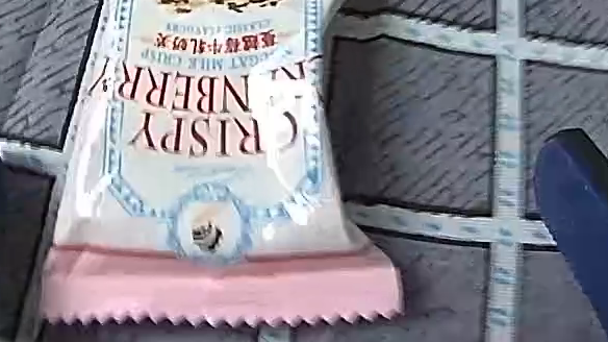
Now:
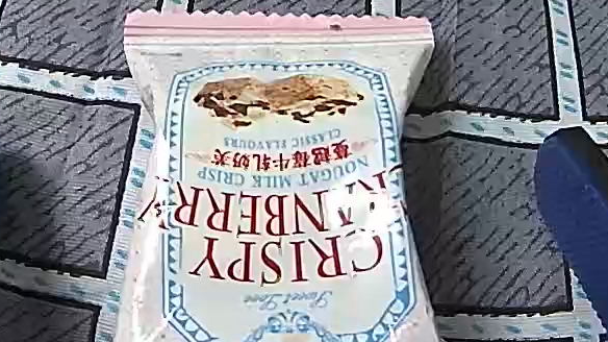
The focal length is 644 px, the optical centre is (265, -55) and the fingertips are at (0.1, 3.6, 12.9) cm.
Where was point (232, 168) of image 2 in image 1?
[171, 50]
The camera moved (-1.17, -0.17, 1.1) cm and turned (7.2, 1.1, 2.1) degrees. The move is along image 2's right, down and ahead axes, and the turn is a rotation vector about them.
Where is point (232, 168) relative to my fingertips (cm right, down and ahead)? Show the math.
Same point in image 1: (171, 50)
Lens distortion: small
Without the rotation = (171, 50) rotated by (-7.2, -1.1, -2.1) degrees = (161, 139)
Parallax in x = 161 - 232 = -71 px
Pixels from centre = 161 - 265 = -104 px
Depth = (focal length * move right - pixels from centre * move ahead) / parallax = (644 * (-1.17) - (-104) * 1.1) / (-71) = (-753.48 - (-114.4)) / (-71) = -639.08 / (-71) = 9.0 cm
Right of the camera: about -0.5 cm
Down from the camera: about 3.3 cm
From the fingertips = (right, down, depth) - fingertips = (-0.5, 3.3, 9.0) - (0.1, 3.6, 12.9) = (-0.6, -0.3, -3.9) cm
Is that point where the fingertips would close? maybe
